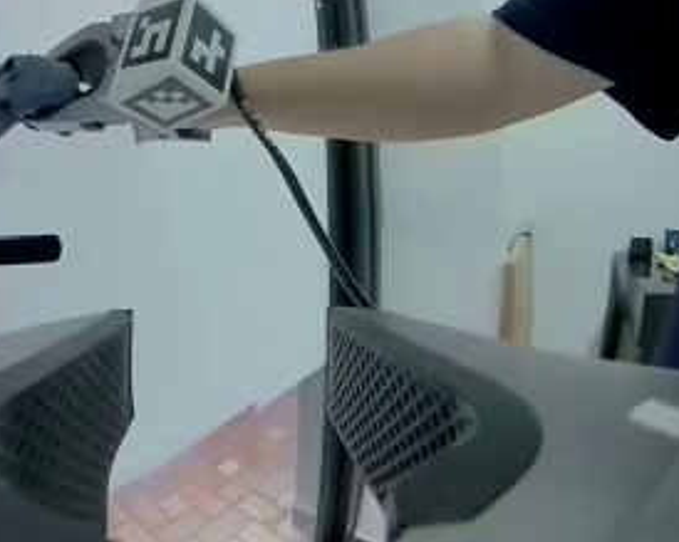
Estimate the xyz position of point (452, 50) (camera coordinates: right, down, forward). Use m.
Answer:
(0.098, -0.163, 0.265)

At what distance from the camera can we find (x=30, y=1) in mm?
217

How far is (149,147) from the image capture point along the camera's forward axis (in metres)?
0.40

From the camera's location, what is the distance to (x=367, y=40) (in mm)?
781

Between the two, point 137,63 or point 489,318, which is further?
point 489,318

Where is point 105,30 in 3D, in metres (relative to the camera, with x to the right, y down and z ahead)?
(-0.189, -0.193, 0.223)

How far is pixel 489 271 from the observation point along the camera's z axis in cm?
86.9

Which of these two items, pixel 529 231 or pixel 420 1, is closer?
pixel 420 1

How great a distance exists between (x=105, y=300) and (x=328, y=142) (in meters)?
0.57

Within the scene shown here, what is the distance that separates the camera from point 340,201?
2.831ft

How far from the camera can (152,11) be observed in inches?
7.61

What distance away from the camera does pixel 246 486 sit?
70.7cm

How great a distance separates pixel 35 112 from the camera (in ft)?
0.73

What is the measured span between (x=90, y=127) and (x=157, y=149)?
0.17 metres

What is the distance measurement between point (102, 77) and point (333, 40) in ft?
2.16

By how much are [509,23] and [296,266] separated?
550 millimetres

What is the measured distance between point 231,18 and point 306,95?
34.4cm

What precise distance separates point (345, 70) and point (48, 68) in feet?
0.82

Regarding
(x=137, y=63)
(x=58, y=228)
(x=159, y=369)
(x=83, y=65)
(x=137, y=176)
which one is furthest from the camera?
(x=159, y=369)

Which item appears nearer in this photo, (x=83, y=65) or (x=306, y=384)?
(x=83, y=65)

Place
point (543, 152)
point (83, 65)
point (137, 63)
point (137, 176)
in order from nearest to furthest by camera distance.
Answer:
point (137, 63) → point (83, 65) → point (137, 176) → point (543, 152)

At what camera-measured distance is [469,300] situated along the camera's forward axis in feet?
2.96

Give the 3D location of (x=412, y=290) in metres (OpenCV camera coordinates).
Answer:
(0.170, 0.048, 0.938)
